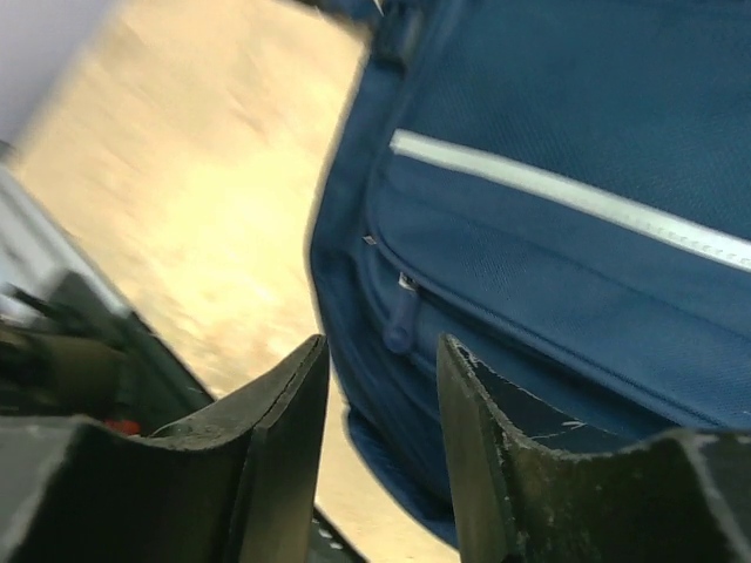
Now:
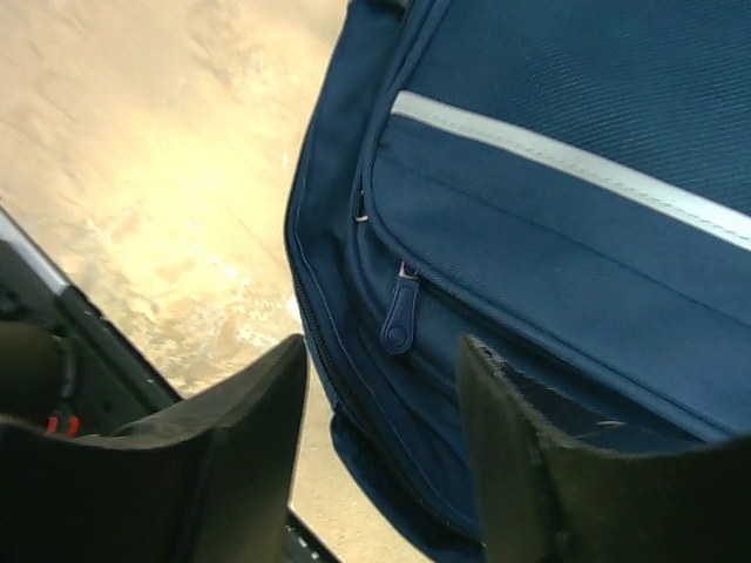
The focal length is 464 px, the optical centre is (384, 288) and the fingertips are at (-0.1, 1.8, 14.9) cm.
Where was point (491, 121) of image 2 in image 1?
[474, 151]
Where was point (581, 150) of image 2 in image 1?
[551, 173]
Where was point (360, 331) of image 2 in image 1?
[368, 333]
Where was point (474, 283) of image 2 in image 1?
[461, 288]
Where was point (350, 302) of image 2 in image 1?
[360, 309]
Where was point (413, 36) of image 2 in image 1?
[410, 83]
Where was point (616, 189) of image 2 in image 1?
[579, 204]
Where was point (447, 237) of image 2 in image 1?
[437, 250]
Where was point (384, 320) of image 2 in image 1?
[388, 323]
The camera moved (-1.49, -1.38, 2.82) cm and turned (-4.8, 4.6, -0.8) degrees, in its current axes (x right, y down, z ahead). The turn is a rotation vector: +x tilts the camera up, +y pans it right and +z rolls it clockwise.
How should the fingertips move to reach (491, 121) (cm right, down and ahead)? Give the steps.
In image 1: (474, 151)
Lens distortion: small
Without the rotation = (474, 151) rotated by (4.8, -4.6, 0.8) degrees = (440, 111)
Shift in x = 440 − 491 = -51 px
Pixels from centre = 440 − 384 = 56 px
Depth = (focal length × move right − pixels from centre × move ahead) ÷ shift = (464 × (-1.49) − 56 × 2.82) ÷ (-51) = (-691.36 − 157.92) ÷ (-51) = -849.28 ÷ (-51) = 16.7 cm
Right of the camera = (x − centre x) × depth ÷ focal length = (491 − 384) × 16.7 ÷ 464 = 3.9 cm
Down from the camera = (y − centre y) × depth ÷ focal length = (121 − 288) × 16.7 ÷ 464 = -6.0 cm
From the fingertips = (right, down, depth) − fingertips = (3.9, -6.0, 16.7) − (-0.1, 1.8, 14.9) = (4.0, -7.8, 1.8) cm
Between the fingers? no
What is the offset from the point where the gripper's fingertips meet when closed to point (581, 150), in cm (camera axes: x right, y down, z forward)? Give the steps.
In image 1: (551, 173)
Lens distortion: small
Without the rotation = (551, 173) rotated by (4.8, -4.6, 0.8) degrees = (515, 136)
Shift in x = 515 − 581 = -66 px
Pixels from centre = 515 − 384 = 131 px
Depth = (focal length × move right − pixels from centre × move ahead) ÷ shift = (464 × (-1.49) − 131 × 2.82) ÷ (-66) = (-691.36 − 369.42) ÷ (-66) = -1060.78 ÷ (-66) = 16.1 cm
Right of the camera = (x − centre x) × depth ÷ focal length = (581 − 384) × 16.1 ÷ 464 = 6.8 cm
Down from the camera = (y − centre y) × depth ÷ focal length = (150 − 288) × 16.1 ÷ 464 = -4.8 cm
From the fingertips = (right, down, depth) − fingertips = (6.8, -4.8, 16.1) − (-0.1, 1.8, 14.9) = (6.9, -6.6, 1.2) cm
Between the fingers? no
